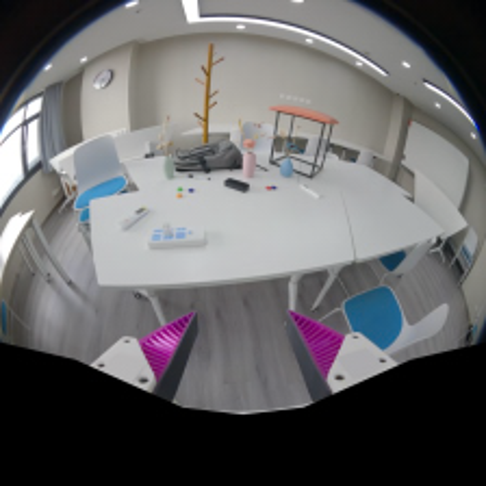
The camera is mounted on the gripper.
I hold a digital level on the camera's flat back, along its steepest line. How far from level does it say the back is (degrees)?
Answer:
46 deg.
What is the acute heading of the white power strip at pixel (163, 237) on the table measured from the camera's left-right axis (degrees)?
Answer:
7 deg.
